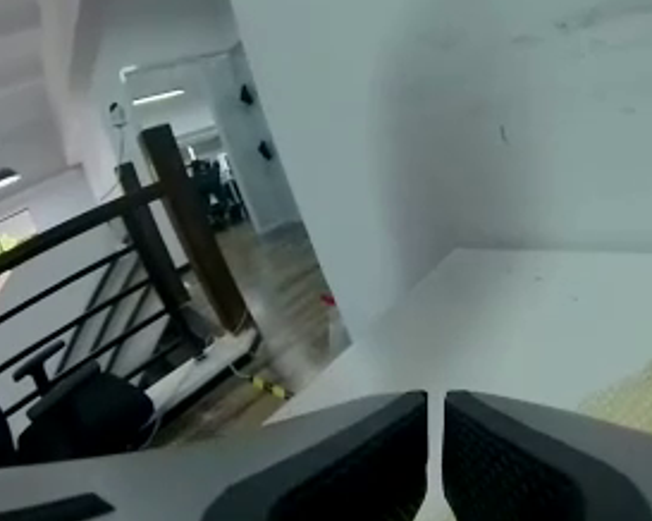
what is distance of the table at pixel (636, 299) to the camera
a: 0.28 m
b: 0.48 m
a
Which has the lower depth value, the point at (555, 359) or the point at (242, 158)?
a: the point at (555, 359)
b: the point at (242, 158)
a
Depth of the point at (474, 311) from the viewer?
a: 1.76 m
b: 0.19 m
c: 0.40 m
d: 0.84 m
c
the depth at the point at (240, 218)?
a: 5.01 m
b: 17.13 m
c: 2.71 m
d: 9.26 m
a
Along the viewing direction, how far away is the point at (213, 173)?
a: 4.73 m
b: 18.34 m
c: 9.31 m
a
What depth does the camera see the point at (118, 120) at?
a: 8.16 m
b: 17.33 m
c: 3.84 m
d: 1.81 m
d
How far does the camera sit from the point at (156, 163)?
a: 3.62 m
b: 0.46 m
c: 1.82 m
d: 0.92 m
c
